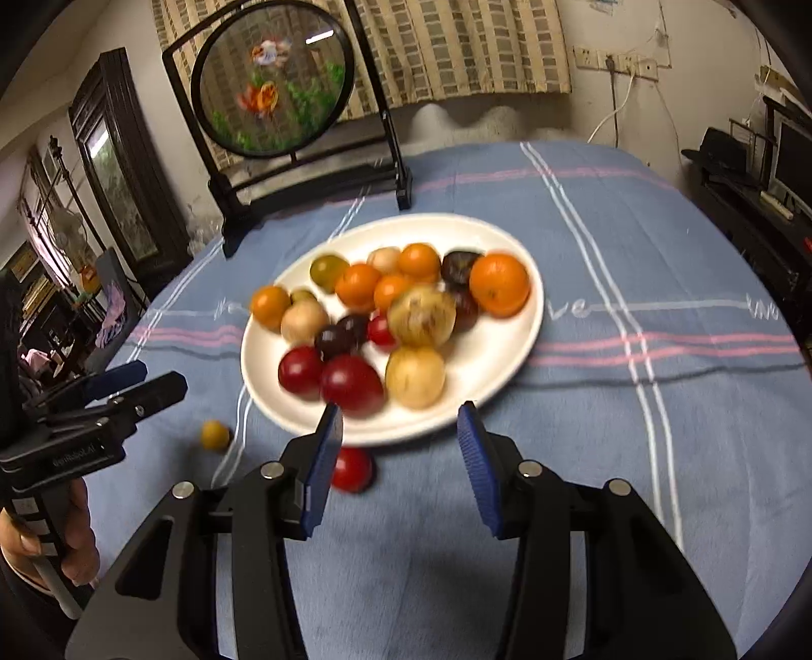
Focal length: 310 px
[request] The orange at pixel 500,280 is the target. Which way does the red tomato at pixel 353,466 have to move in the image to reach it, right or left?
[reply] Right
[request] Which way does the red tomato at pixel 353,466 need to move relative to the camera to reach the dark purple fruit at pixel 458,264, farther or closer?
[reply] Farther
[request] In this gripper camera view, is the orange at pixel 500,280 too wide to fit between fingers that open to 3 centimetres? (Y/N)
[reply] Y
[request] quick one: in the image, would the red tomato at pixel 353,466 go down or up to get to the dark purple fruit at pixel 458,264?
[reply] Up
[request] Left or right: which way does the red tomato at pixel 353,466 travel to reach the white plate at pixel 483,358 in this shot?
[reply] Right
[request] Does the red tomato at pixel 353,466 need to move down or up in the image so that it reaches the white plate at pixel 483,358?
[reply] Up
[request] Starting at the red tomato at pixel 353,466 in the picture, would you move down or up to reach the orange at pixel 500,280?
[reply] Up
